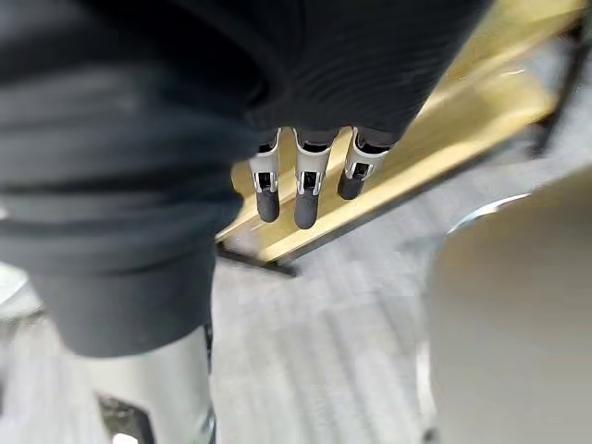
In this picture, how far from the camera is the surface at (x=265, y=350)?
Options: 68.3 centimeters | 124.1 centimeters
68.3 centimeters
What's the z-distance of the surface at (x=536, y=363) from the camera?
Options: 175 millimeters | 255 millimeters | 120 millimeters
120 millimeters
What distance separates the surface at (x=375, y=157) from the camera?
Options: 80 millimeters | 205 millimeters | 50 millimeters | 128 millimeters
128 millimeters
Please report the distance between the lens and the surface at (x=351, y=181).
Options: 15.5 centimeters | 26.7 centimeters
15.5 centimeters
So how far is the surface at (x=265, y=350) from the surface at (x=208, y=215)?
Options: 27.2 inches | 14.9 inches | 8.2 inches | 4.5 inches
27.2 inches
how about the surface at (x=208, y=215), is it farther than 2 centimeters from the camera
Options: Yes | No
Yes
